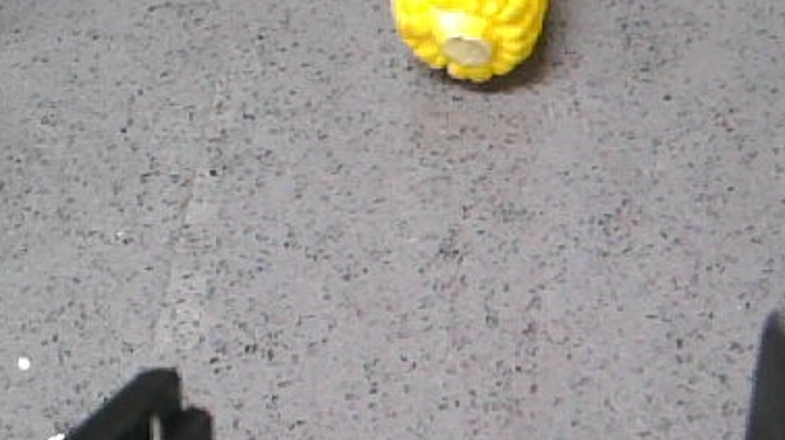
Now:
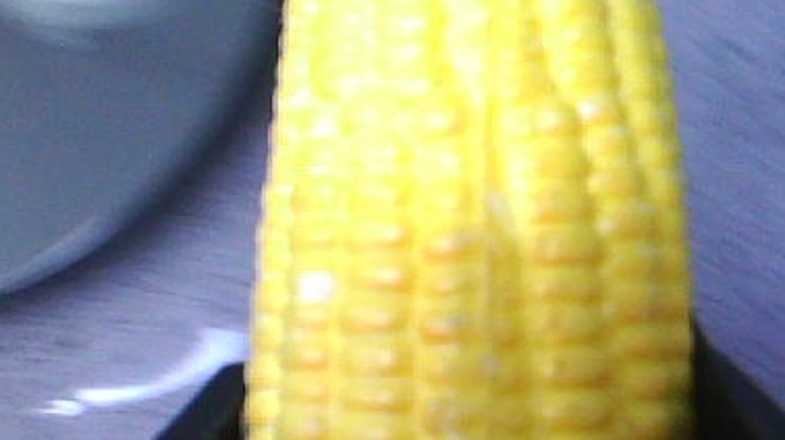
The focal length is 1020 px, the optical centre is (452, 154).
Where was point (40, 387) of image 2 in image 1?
out of view
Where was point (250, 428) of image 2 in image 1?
moved
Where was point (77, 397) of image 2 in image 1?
out of view
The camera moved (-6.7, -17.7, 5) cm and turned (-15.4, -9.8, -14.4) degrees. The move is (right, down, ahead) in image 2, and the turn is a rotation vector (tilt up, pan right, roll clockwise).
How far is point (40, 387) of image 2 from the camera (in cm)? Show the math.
Same point in image 1: out of view, so can't triangulate
Estimated depth ≈ 30.3 cm
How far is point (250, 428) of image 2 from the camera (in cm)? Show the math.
Same point in image 1: it moved, so can't triangulate
Estimated depth ≈ 9.2 cm
